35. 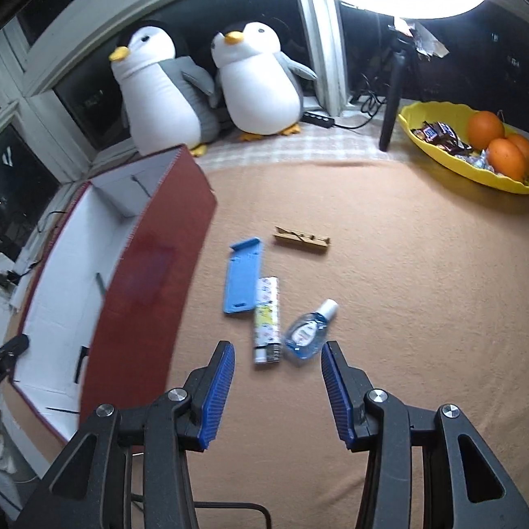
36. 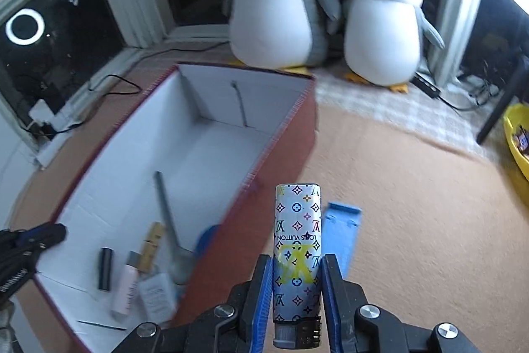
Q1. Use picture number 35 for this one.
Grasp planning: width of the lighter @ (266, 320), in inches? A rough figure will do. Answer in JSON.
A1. {"value_in": 1}

